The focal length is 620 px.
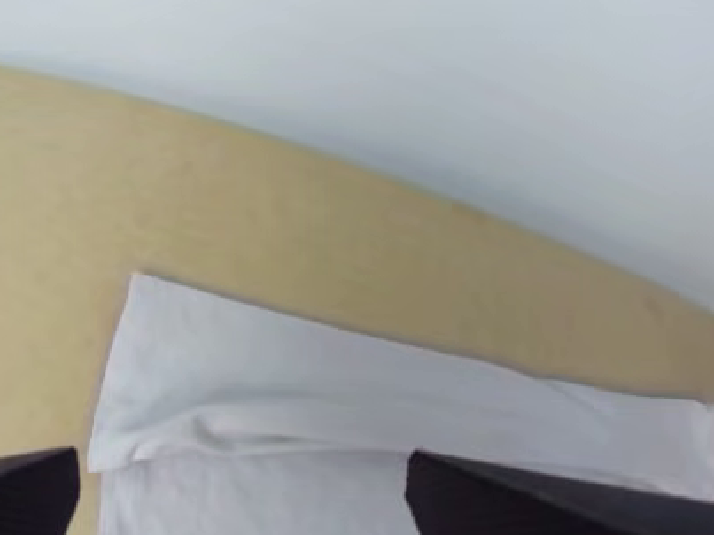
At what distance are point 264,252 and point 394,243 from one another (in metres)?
0.130

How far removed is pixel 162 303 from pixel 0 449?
144 mm

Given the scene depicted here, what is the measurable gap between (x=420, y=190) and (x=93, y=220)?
32.8 cm

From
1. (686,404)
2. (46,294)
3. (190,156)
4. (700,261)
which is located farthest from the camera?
(700,261)

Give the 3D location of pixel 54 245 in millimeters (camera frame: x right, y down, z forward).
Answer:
(-198, -17, 369)

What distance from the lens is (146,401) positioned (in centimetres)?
34.0

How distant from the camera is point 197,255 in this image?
42.3 cm

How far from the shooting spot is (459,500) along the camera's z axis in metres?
0.093

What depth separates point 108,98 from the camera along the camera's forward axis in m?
0.474

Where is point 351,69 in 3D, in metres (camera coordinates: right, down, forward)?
(0.000, -0.171, 0.515)

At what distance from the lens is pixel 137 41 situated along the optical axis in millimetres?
459

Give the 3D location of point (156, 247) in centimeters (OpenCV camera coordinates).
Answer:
(-13.8, -1.5, 41.0)

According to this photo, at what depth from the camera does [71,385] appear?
0.322 metres

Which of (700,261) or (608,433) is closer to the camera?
(608,433)

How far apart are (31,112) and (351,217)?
28.2 cm

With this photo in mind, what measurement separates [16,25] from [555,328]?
565 millimetres

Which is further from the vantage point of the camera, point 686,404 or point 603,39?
point 686,404

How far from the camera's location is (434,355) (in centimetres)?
48.0

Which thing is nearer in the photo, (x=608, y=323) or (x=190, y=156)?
(x=190, y=156)

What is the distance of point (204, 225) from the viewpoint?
444 millimetres

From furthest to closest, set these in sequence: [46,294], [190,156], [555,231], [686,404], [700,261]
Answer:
1. [700,261]
2. [555,231]
3. [686,404]
4. [190,156]
5. [46,294]

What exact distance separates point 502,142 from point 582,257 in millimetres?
198

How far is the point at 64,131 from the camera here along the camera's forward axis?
0.429m
